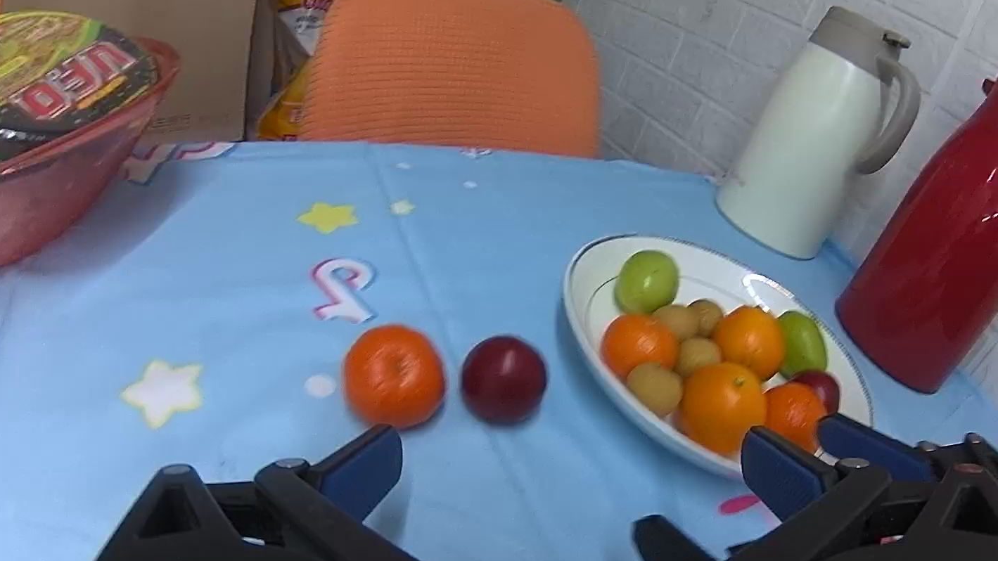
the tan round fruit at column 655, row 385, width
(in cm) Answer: 2.6
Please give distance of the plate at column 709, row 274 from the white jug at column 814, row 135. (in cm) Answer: 20.2
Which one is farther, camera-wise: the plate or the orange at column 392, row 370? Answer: plate
